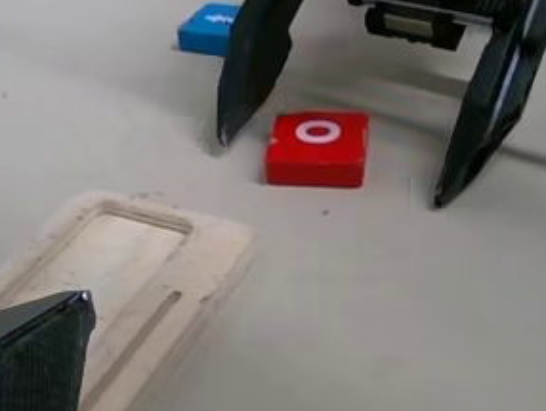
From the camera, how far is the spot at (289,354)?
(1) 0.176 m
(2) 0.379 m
(1)

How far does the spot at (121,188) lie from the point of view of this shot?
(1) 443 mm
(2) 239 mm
(2)

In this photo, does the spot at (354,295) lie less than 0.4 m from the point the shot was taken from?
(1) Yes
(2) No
(1)

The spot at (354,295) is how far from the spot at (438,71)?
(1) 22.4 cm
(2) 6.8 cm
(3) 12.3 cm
(3)

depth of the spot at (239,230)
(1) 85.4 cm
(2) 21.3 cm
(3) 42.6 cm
(2)

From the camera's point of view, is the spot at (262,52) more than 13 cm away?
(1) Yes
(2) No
(1)

